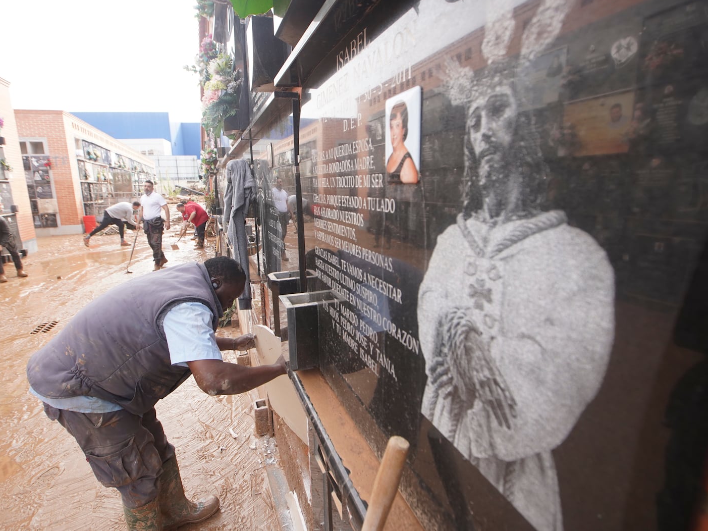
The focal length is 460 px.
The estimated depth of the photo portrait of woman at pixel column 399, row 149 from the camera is 0.702 m.
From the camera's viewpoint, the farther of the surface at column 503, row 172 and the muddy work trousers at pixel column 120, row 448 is the muddy work trousers at pixel column 120, row 448.
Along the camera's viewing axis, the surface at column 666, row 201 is 0.428 m out.
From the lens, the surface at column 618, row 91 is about 0.447 m away.
